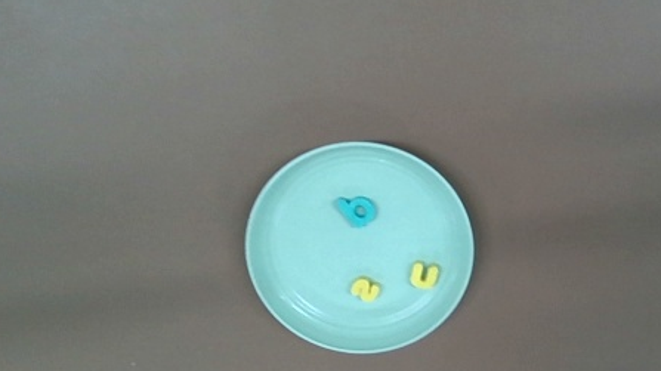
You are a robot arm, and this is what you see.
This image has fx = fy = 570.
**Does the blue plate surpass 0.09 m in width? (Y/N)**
Y

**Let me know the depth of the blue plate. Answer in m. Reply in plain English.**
Somewhere near 0.52 m.

